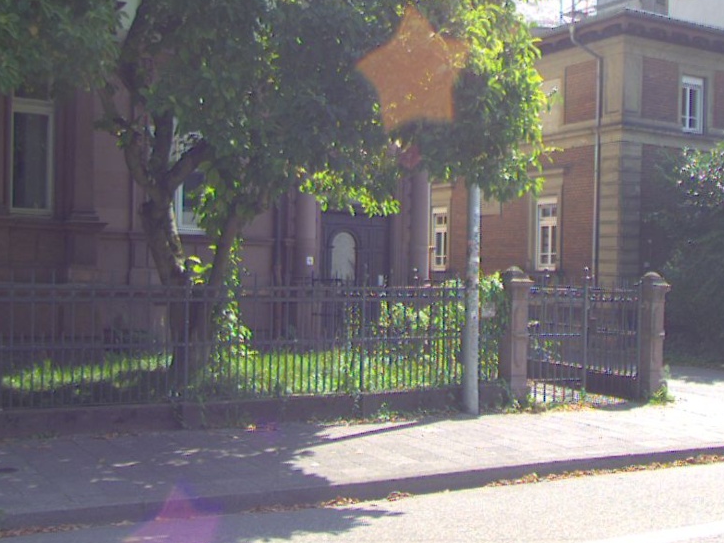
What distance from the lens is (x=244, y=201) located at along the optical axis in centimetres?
1161

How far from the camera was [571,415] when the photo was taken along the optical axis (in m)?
11.5

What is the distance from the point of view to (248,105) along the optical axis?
9409 millimetres

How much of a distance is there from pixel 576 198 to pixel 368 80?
15.5 metres

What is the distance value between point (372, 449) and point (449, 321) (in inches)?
123

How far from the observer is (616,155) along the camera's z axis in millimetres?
22775

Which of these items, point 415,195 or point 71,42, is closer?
point 71,42

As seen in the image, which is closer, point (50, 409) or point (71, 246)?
point (50, 409)

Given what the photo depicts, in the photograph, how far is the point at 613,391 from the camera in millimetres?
13864

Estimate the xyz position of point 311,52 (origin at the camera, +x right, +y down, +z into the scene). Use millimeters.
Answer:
(-469, -1941, 9117)

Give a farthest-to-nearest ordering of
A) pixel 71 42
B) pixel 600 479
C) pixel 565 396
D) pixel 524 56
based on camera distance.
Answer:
pixel 565 396
pixel 524 56
pixel 600 479
pixel 71 42

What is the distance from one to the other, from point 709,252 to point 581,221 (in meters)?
3.72

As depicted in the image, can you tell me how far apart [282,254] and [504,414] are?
6.83m

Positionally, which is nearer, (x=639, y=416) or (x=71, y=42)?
(x=71, y=42)

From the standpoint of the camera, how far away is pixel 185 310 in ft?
40.6

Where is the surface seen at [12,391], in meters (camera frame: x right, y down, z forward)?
(-3.74, 1.23, 10.42)

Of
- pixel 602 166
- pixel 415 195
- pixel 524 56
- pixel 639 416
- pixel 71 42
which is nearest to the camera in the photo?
pixel 71 42

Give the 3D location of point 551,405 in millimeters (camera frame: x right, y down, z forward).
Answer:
(2331, 1588, 12213)

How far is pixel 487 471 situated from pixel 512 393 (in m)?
3.63

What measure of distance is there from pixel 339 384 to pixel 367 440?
166 cm

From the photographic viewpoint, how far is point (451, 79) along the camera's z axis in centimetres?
865

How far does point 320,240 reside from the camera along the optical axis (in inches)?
705

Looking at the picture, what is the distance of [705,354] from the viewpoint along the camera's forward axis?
20.3 meters
